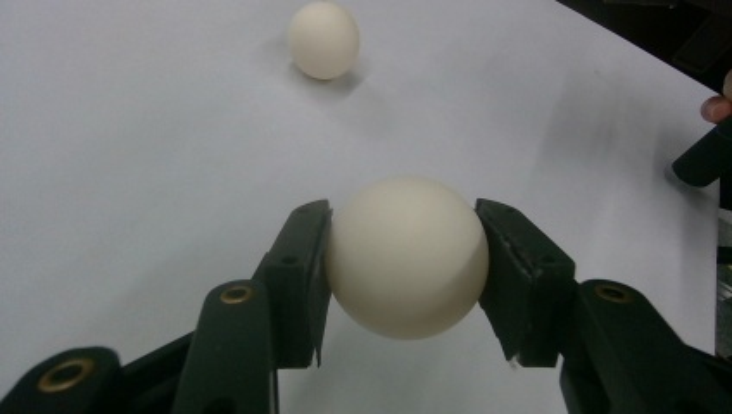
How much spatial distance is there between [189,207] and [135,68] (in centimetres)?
9.0

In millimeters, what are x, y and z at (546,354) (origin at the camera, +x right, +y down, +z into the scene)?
(32, 26, 65)

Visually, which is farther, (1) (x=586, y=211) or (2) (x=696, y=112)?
(2) (x=696, y=112)

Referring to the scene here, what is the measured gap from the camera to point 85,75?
0.181 metres

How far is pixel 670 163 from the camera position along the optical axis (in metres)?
0.270

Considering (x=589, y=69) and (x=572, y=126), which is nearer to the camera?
(x=572, y=126)

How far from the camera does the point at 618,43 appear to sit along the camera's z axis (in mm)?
347

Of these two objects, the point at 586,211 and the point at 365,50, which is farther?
the point at 365,50

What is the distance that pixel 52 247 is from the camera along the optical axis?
13.8cm

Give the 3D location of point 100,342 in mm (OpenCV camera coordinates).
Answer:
(-90, 46, 126)

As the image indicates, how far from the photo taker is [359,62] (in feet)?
0.780

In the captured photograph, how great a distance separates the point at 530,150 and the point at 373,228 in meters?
0.196

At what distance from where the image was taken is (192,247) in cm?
15.1

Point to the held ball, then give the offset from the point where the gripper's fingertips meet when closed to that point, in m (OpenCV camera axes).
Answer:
(406, 254), offset (-0.002, 0.001, -0.043)

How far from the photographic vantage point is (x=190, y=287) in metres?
0.142

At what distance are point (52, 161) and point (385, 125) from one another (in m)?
0.156

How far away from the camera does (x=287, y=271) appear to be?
65mm

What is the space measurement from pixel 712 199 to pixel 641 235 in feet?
0.296
